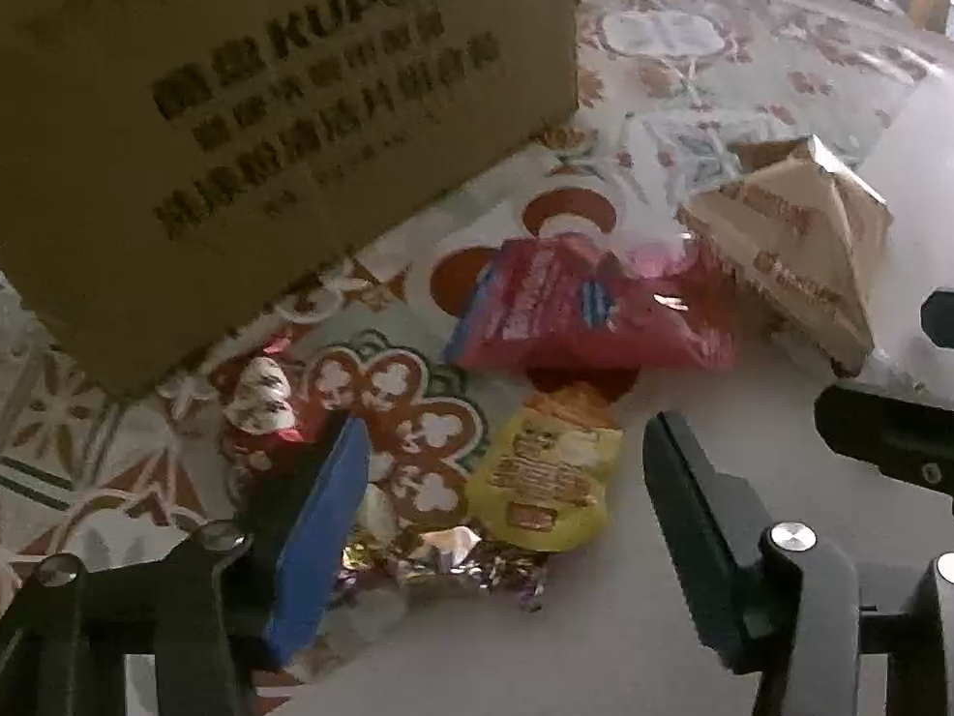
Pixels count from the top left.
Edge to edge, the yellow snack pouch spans 2.9 centimetres.
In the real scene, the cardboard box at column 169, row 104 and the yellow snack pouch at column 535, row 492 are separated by 13.9 centimetres, point to point.
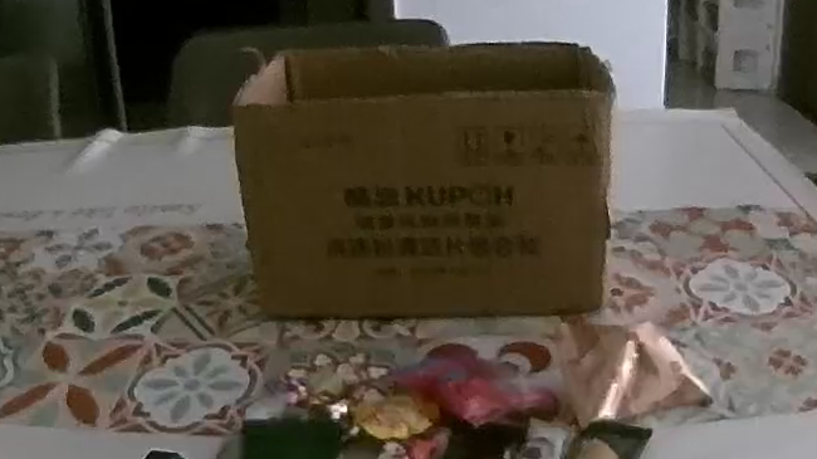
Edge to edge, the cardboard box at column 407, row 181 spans 22.6 centimetres.
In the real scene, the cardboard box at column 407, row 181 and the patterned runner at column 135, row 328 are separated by 22.7 centimetres, point to point.
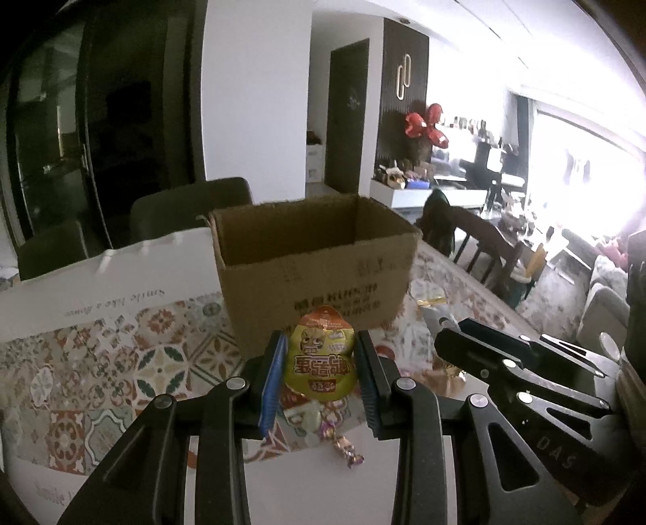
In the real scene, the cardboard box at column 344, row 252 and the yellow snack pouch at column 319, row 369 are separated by 15.1 centimetres, point to point.
